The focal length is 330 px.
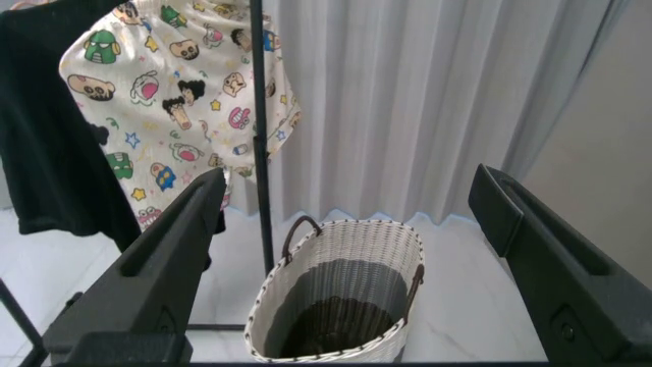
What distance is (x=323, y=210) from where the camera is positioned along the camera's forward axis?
1.648m

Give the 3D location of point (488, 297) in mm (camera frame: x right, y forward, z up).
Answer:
(643, 1271, -446)

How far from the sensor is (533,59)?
4.025 ft

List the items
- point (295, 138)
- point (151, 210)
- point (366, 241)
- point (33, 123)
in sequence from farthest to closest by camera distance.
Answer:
point (295, 138), point (366, 241), point (151, 210), point (33, 123)

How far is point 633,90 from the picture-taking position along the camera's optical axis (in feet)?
3.222

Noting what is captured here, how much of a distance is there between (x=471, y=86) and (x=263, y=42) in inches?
39.38

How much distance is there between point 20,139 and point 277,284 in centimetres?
54.5

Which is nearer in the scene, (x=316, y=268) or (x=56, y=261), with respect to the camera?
(x=316, y=268)

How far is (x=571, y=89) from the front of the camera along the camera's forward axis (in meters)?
1.253

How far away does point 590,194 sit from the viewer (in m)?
1.077

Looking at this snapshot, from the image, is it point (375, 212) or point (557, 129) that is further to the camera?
point (375, 212)

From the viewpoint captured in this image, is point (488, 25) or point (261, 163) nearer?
point (261, 163)

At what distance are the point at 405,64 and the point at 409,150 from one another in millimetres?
367

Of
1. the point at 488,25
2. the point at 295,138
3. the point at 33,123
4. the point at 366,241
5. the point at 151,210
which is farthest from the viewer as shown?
the point at 295,138

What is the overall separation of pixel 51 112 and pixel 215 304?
881 millimetres

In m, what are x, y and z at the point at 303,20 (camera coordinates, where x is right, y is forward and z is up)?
(-0.074, 1.179, 0.583)

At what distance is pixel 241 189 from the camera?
1.553m

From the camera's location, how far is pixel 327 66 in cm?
126.2

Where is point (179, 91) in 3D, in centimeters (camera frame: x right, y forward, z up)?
(-25.1, 57.3, 16.0)

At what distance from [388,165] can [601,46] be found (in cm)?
87.6

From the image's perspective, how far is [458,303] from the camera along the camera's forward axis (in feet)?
4.048

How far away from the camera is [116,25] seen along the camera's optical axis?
0.463m

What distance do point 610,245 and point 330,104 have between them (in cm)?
105.9
